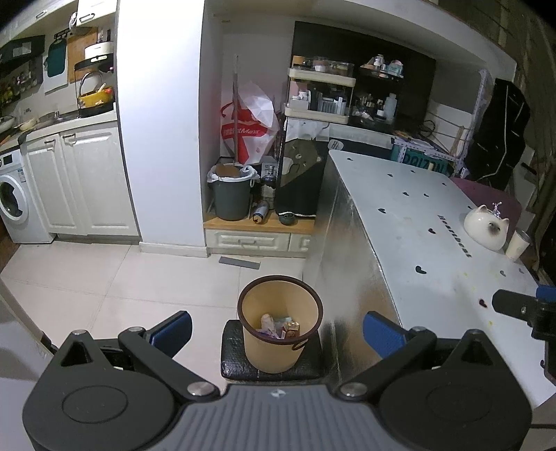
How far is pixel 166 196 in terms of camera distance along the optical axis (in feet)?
4.26

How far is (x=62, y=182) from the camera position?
1.18 meters

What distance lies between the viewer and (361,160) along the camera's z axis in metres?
1.07

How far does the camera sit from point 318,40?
109.5cm

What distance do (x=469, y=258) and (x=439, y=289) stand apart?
23.7cm

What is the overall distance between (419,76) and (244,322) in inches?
68.57

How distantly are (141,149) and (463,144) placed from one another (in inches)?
67.74

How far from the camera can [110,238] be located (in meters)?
1.53

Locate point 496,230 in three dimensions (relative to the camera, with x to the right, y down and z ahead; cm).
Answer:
(72.0, -7.6, 62.5)

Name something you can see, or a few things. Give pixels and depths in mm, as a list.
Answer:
- red-and-white bag [250, 128]: 1297 mm
- black stool [236, 364]: 850 mm
- grey lined bin [231, 194]: 1336 mm
- white table [416, 225]: 703 mm

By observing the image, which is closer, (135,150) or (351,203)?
(351,203)

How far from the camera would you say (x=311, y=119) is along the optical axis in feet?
3.76

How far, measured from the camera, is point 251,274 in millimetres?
1500

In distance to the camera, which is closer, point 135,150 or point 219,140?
point 135,150

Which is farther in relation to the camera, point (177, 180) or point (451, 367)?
point (177, 180)

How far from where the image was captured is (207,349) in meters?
1.11

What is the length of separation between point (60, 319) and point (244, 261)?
119.6 centimetres

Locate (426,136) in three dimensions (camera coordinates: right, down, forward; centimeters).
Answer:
(99.5, -78.4, 139.4)
